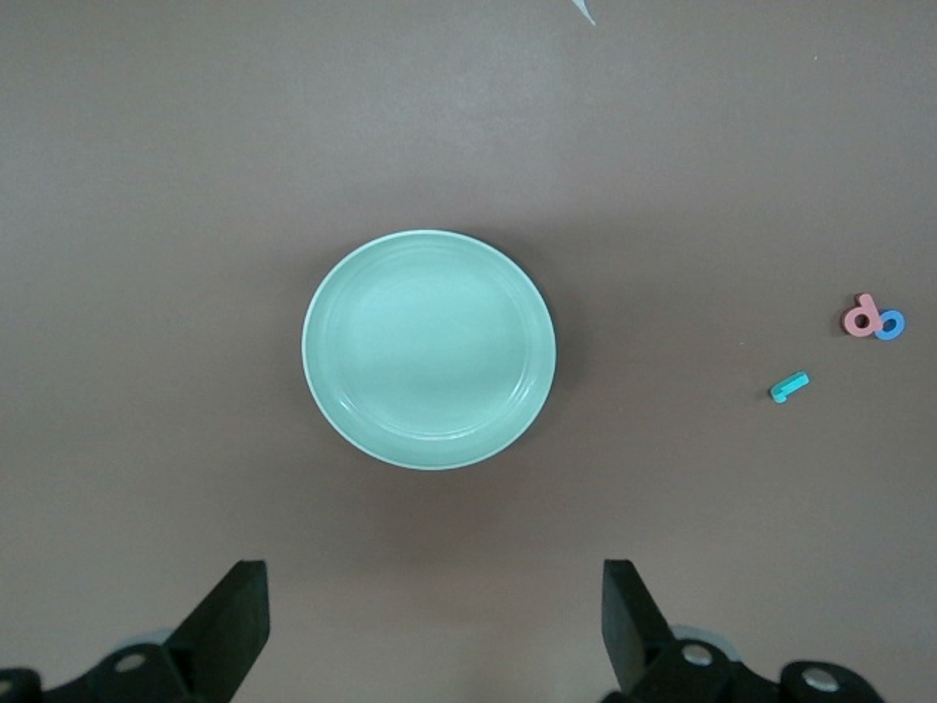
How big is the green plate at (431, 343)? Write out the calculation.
Physical size ≈ 19.5 cm
Edge pixels: (341, 262), (516, 437)
Size in the image = √((516 − 341)² + (437 − 262)²) = 247 px
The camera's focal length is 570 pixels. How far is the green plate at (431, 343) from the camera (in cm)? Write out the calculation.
Distance from the camera = focal length × physical size ÷ size in the image = 570 × 19.5 ÷ 247 = 45.0 cm
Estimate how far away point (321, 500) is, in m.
0.509
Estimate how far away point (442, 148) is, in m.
0.420
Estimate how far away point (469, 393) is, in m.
0.471
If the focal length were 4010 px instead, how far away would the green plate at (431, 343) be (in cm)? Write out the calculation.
Distance from the camera = focal length × physical size ÷ size in the image = 4010 × 19.5 ÷ 247 = 316.6 cm
